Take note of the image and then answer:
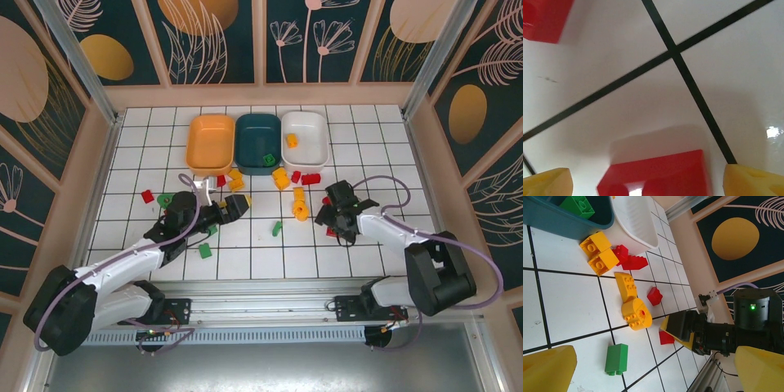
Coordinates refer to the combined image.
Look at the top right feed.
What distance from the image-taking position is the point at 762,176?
3.08 inches

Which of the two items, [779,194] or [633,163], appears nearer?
[779,194]

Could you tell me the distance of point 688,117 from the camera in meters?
0.094

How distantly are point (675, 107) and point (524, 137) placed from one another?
0.083m

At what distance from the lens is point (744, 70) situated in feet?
0.288

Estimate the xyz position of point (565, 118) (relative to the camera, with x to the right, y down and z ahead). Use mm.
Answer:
(-45, 10, 101)

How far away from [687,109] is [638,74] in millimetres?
28

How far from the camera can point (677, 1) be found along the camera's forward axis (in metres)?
0.086

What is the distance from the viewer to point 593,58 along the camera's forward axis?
3.71 inches

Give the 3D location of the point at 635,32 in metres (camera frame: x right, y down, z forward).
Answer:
(-0.008, -0.029, 0.090)

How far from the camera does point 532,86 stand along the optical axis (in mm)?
100

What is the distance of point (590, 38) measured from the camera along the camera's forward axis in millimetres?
93

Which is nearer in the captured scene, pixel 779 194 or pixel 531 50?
pixel 779 194

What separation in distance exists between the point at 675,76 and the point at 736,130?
1.44 inches

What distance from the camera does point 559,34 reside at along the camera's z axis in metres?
0.092

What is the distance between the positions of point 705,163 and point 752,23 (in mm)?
63
